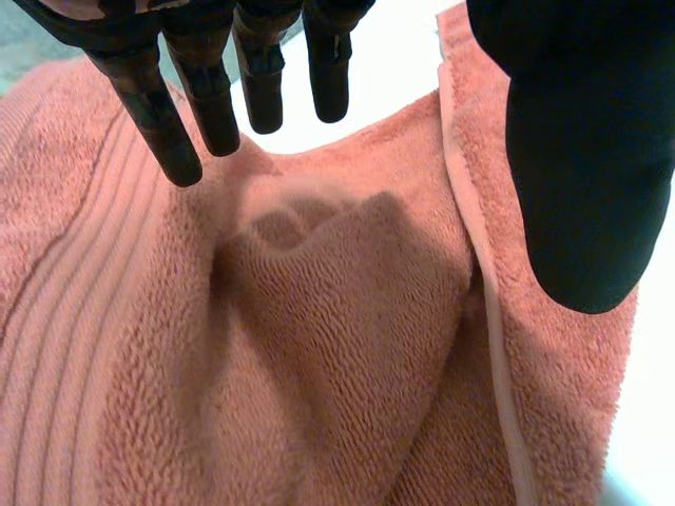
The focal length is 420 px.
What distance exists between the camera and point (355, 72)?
1.440ft

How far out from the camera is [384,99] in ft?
1.200

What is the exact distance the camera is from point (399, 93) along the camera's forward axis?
360mm

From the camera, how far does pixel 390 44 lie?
17.38 inches

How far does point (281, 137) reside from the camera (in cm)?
41.7

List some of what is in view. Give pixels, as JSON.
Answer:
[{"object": "towel", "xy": [348, 348]}]
